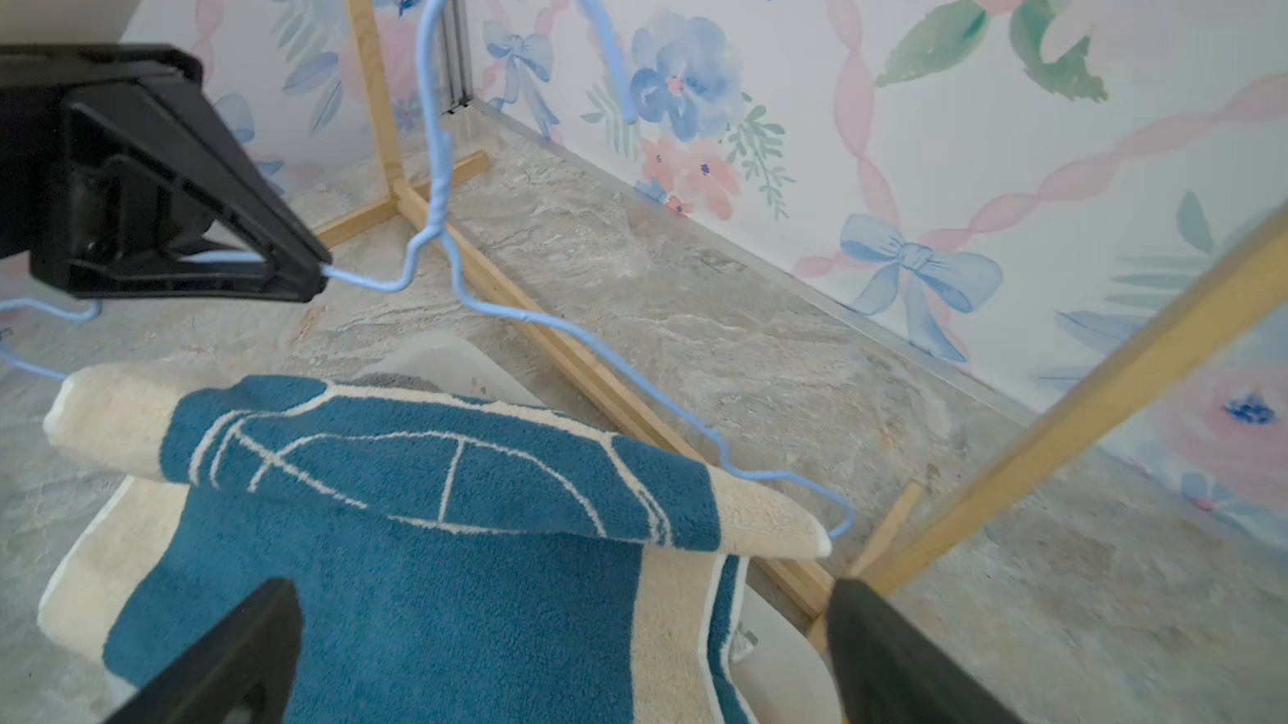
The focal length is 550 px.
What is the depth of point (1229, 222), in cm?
40.2
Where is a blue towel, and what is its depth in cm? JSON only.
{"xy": [514, 561], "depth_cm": 25.8}
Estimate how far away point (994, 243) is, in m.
0.510
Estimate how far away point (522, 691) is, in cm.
23.4
